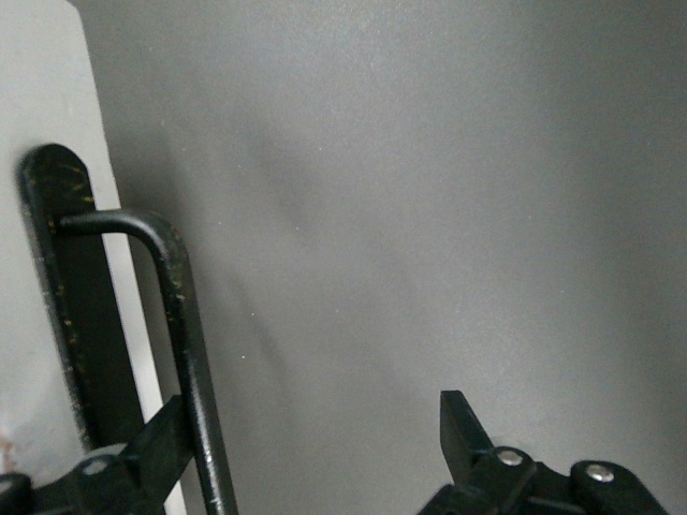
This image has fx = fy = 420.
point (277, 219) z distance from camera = 28 centimetres
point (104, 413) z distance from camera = 13 centimetres
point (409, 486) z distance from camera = 31 centimetres
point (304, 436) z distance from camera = 31 centimetres
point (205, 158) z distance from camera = 27 centimetres
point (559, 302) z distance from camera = 29 centimetres
